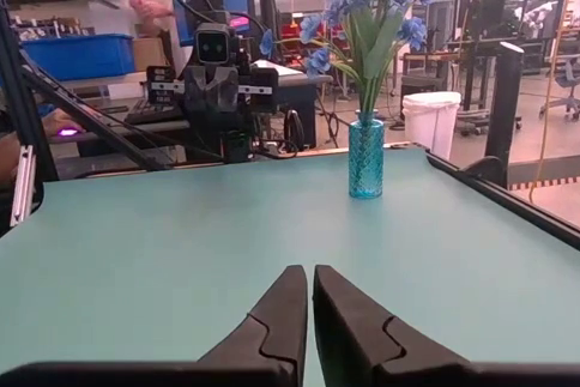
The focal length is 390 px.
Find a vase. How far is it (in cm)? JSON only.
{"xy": [366, 131], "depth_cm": 53.7}
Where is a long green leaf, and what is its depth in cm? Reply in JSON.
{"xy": [379, 54], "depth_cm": 49.7}
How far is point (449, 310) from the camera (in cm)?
34.0
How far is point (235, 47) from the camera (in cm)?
58.1
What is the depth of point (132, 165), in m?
0.767
